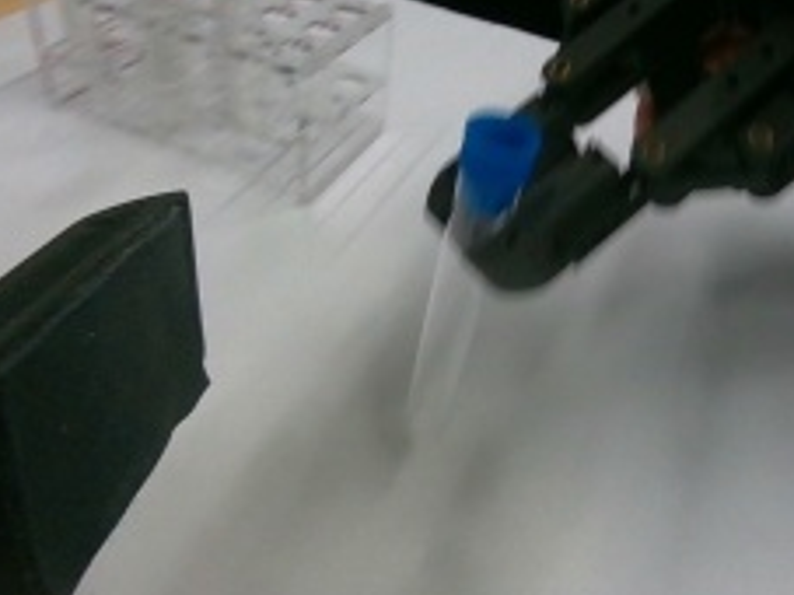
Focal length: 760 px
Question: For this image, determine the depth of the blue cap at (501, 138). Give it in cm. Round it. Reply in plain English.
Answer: The camera sees the blue cap at (501, 138) at a depth of 17 cm.

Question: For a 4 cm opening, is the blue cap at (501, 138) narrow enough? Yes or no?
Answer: yes

